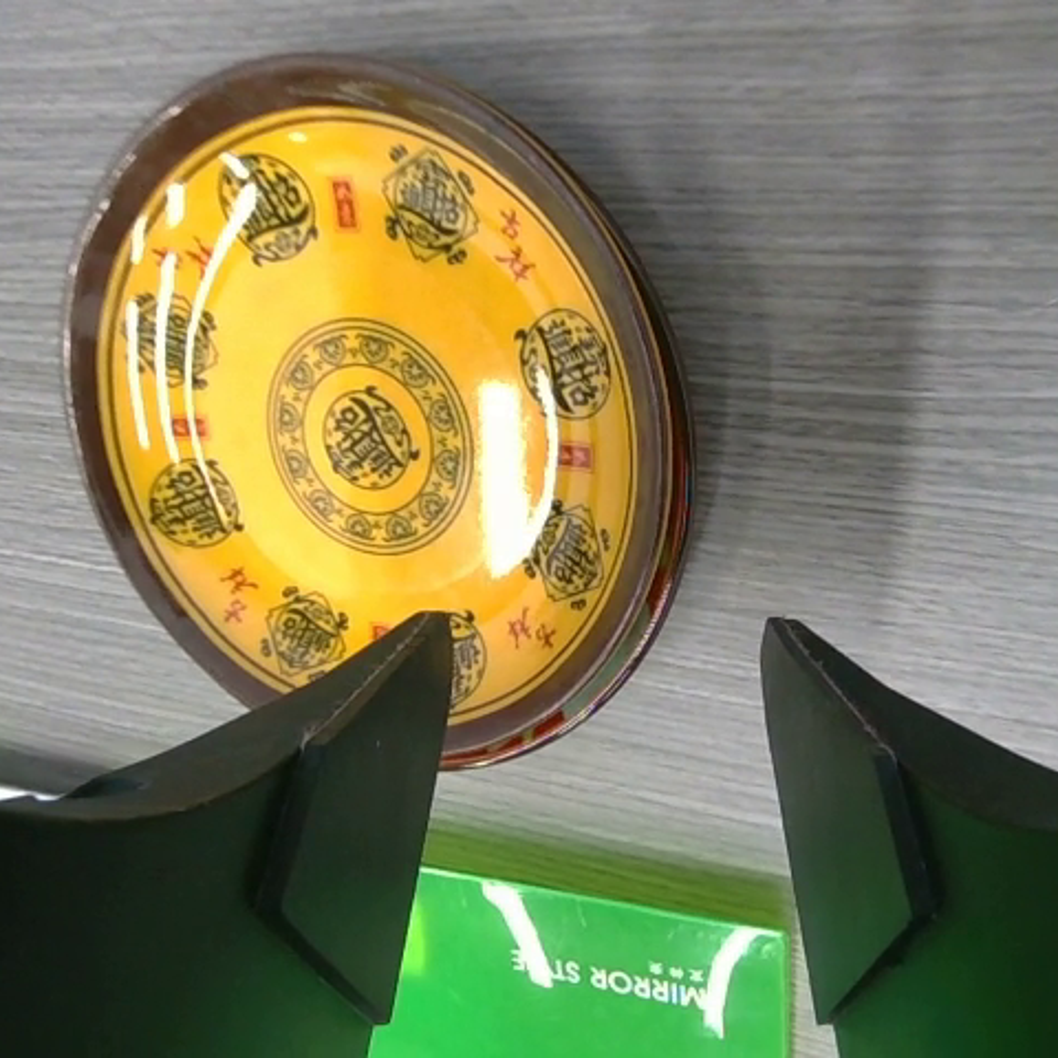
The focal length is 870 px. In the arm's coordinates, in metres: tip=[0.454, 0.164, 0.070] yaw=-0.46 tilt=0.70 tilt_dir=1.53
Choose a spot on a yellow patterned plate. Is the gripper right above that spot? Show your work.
Yellow patterned plate: at (373, 419)
Going straight down, the gripper lands at: (644, 590)
Error right in the picture: about -0.067 m
Error up in the picture: about 0.030 m
Picture right, in the arm's axes = (cos(yaw), sin(yaw)) = (cos(-0.46), sin(-0.46)) = (0.896, -0.444)
Picture up, in the arm's axes = (-sin(yaw), cos(yaw)) = (0.444, 0.896)
Move = error right * picture right + error up * picture up = -0.067 * (0.896, -0.444) + 0.030 * (0.444, 0.896) = (-0.047, 0.057) m
Target = tip + move = (0.454, 0.164) + (-0.047, 0.057) = (0.407, 0.221) m
Distance to move = sqrt((-0.047)^2 + 0.057^2) = 0.074 m
Lined up (within 0.02 m)? 0.074 >= 0.02, so no
